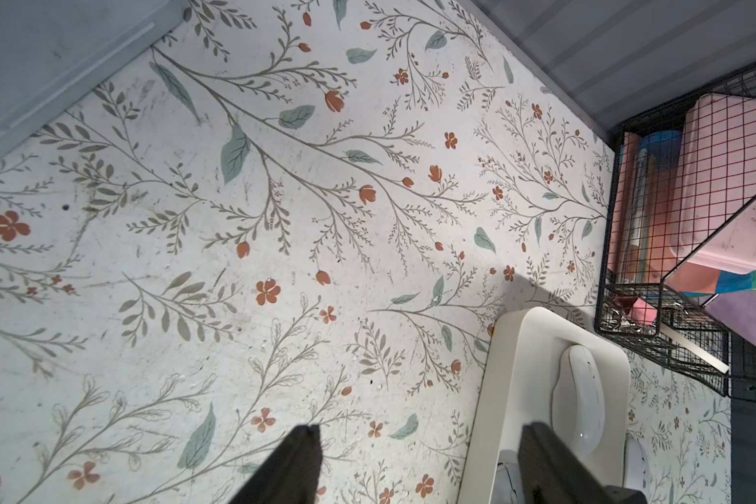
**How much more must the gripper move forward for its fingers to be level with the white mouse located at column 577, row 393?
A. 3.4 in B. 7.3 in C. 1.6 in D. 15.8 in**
B

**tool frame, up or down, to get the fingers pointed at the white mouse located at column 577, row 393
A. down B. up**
A

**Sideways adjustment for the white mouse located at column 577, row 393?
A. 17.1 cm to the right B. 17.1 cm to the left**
A

